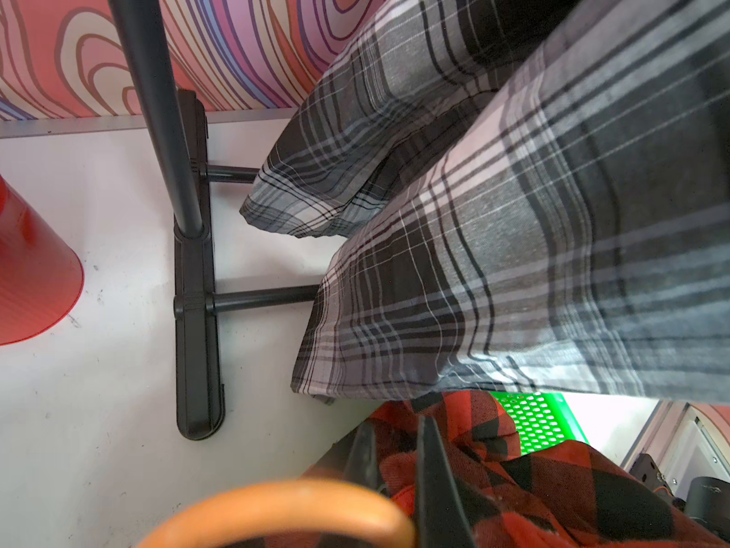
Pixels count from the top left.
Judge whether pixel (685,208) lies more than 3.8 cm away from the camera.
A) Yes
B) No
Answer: A
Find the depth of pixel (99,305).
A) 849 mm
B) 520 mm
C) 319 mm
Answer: C
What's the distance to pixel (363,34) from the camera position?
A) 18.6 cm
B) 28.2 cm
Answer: A
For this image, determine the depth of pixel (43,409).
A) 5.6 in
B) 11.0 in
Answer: B
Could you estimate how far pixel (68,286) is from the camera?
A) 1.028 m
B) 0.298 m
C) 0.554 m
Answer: B
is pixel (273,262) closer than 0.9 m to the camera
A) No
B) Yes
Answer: B
